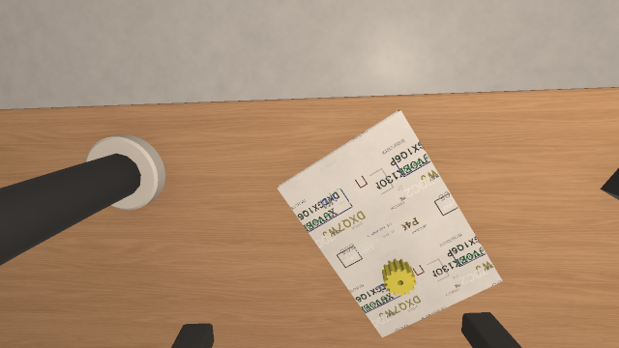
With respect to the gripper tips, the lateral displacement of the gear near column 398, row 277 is 3.8 in to the right.
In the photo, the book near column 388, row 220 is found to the right of the gripper.
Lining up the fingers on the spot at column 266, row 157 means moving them 2.1 in to the left and 0.4 in up.
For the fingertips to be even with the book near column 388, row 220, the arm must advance 10.1 in.
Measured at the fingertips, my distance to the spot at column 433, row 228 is 11.7 in.
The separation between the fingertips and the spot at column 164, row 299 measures 16.2 in.
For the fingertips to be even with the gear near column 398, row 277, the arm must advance 9.3 in.
